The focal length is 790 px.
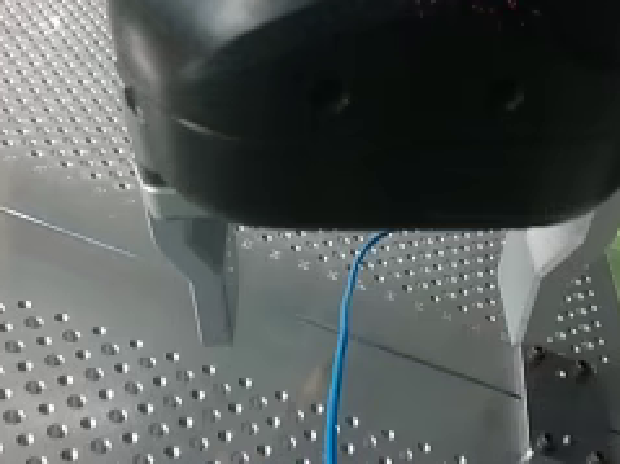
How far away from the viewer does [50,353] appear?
38.2cm

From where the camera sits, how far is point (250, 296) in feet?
1.534

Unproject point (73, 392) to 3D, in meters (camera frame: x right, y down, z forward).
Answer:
(-0.111, 0.075, 0.366)

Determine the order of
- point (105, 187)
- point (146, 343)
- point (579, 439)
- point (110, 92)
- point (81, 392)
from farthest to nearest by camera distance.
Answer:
point (110, 92) → point (105, 187) → point (579, 439) → point (146, 343) → point (81, 392)

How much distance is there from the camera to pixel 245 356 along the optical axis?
42.2cm

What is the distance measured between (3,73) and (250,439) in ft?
1.220

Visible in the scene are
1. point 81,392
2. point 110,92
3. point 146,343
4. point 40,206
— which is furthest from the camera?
point 110,92

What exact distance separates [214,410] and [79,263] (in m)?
0.126

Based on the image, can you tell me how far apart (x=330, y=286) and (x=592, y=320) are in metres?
0.202

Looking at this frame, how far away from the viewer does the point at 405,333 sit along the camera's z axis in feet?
1.583

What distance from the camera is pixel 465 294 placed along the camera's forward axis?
54.1 cm

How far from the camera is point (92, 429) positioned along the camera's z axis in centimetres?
35.1

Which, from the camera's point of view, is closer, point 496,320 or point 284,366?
point 284,366

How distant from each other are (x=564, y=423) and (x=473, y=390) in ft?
0.180

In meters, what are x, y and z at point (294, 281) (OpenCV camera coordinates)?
(-0.010, 0.031, 0.494)

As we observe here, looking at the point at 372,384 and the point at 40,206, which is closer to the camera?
the point at 372,384

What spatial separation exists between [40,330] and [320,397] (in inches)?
5.79

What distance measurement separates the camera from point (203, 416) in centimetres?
38.0

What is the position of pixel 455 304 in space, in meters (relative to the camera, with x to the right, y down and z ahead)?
(0.098, 0.049, 0.526)

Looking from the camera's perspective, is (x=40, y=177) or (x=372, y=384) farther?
(x=40, y=177)

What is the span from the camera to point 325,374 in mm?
429

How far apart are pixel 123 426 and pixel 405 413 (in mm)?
153

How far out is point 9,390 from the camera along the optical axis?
1.170ft
